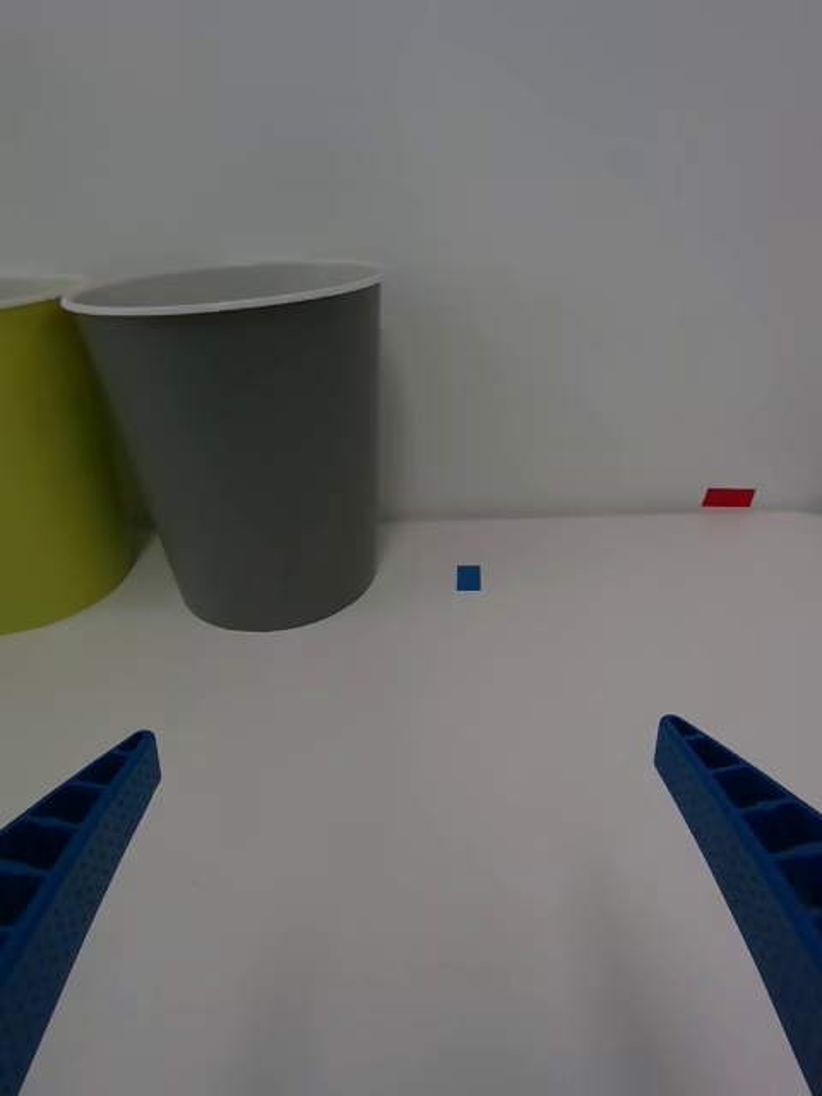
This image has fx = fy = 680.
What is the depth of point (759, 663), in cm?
43.3
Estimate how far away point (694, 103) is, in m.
0.474
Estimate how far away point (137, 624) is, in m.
0.508
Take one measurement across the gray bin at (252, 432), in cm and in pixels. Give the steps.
Real span ≈ 28.4 cm
Edge pixels: (221, 267), (231, 627)
Span in pixels = sqrt((231 - 221)^2 + (627 - 267)^2) = 360 px
